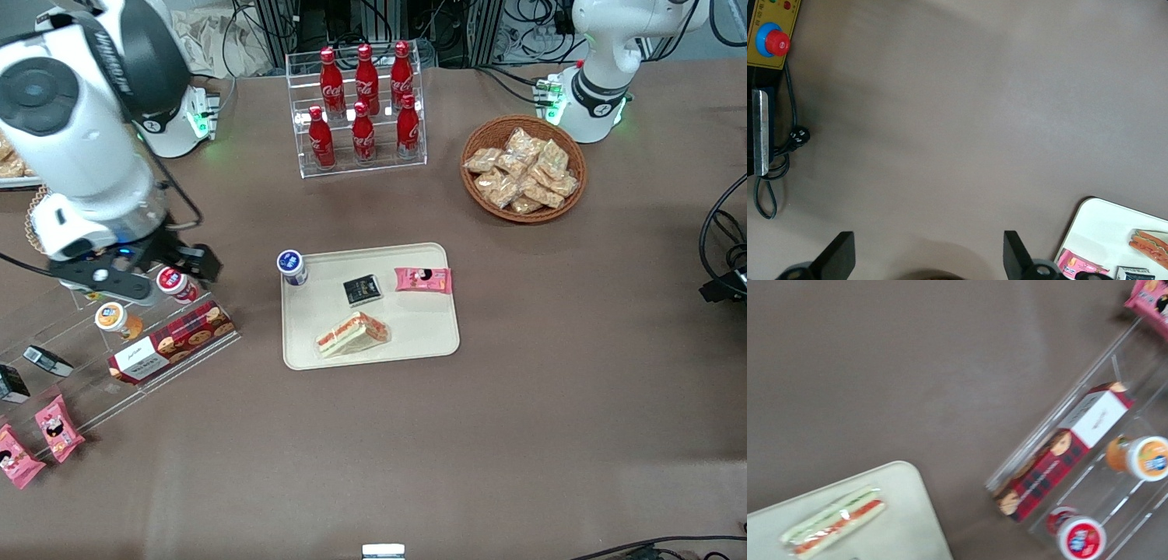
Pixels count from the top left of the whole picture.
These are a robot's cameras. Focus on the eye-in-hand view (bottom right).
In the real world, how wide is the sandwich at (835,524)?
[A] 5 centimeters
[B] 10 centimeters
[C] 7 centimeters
[A] 5 centimeters

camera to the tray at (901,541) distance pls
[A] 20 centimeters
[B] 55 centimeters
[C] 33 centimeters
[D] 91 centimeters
[B] 55 centimeters

